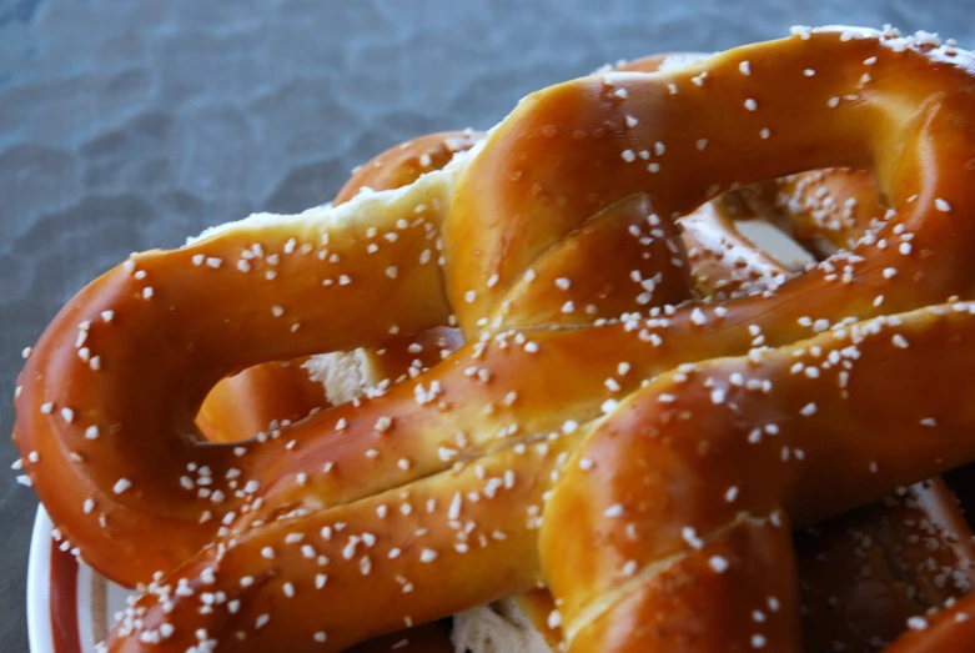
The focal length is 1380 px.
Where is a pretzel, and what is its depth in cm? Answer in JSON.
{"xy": [290, 378], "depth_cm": 26.0}
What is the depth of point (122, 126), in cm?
36.9
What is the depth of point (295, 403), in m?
0.257
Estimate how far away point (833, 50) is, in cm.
24.2
